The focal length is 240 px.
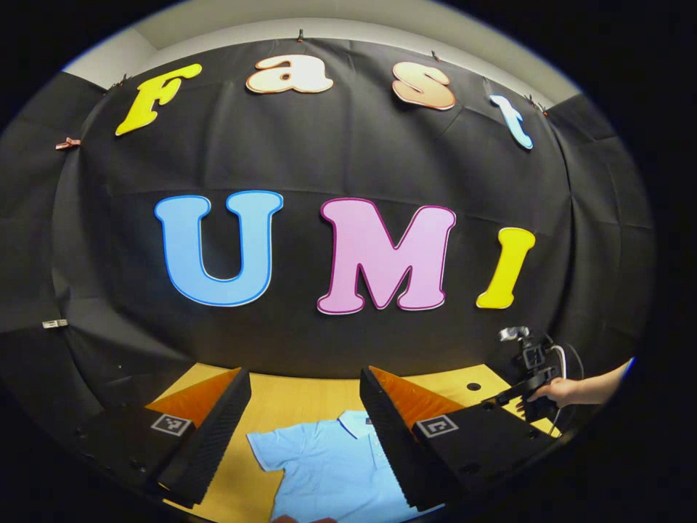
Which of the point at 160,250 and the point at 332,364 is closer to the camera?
the point at 160,250

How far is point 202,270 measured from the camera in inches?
18.87

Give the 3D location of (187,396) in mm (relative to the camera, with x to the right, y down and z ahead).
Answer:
(-80, 81, 80)

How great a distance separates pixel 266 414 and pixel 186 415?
1.858 ft

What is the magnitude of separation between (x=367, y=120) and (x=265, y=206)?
0.357 m

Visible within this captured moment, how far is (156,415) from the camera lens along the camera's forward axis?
1.92 inches

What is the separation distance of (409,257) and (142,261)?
71.0 centimetres

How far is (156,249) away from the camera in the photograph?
0.447 metres

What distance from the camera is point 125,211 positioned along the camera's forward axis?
408 millimetres

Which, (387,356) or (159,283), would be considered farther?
(387,356)

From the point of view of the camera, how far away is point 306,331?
1.885 feet

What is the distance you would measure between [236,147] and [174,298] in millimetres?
479

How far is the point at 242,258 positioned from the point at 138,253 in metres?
0.329

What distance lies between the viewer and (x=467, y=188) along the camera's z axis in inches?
21.21

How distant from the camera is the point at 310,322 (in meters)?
0.567

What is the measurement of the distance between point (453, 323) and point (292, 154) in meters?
0.669

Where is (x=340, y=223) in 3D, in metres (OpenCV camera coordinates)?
(-0.017, -0.098, 0.517)

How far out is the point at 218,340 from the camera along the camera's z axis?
21.86 inches

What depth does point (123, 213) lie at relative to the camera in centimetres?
40.8

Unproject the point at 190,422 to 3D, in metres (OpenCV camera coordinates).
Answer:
(-0.059, 0.075, 0.054)
